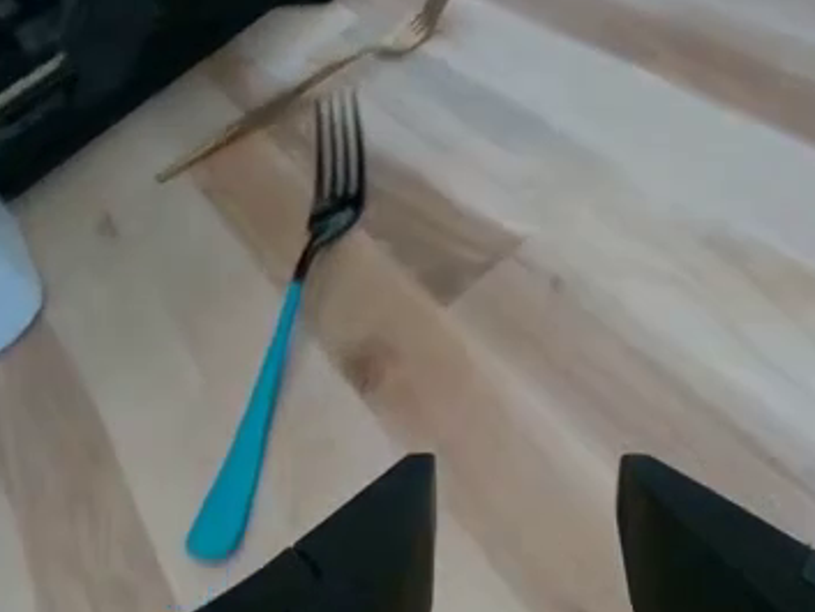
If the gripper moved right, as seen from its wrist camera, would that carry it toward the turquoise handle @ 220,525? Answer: no
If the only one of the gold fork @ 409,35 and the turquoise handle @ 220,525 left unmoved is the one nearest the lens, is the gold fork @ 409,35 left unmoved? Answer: no
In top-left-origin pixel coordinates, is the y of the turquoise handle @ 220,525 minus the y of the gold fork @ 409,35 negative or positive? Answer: positive
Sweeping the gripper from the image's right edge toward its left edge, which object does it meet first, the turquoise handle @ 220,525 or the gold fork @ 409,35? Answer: the gold fork
